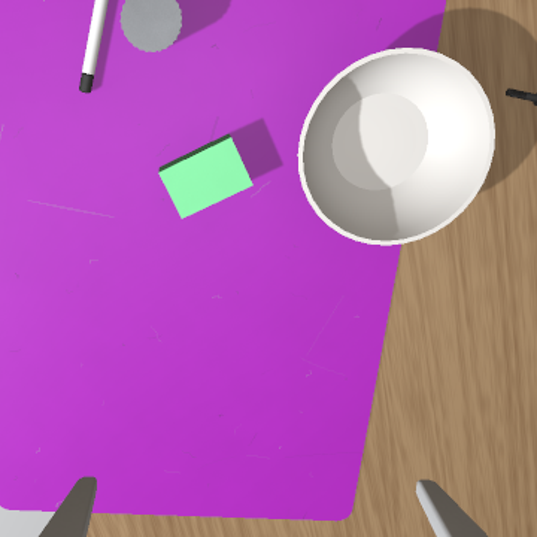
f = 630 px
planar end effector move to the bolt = Right: 0.198 m and up: 0.054 m.
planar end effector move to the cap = Left: 0.039 m and up: 0.097 m.
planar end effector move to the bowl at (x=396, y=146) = Right: 0.118 m and up: 0.022 m.
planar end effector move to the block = Left: 0.007 m and up: 0.006 m.
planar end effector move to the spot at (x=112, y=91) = Left: 0.066 m and up: 0.057 m.
